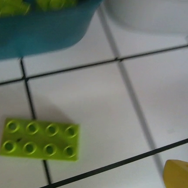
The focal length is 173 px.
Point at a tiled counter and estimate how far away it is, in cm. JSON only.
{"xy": [111, 109], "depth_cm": 16.8}
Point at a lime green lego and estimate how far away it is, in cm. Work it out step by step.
Position in the image: (40, 140)
Opposite edges: (2, 136), (78, 143)
Size in pixels = √((78 - 2)² + (143 - 136)²) = 76 px
Actual size ≈ 6.2 cm
Distance = focal length × actual size / size in pixels = 173 × 6.2 / 76 = 14.1 cm
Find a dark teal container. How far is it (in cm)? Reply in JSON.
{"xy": [15, 39], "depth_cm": 12.8}
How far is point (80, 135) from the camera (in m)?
0.157
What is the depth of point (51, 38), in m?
0.141
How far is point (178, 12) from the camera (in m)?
0.159
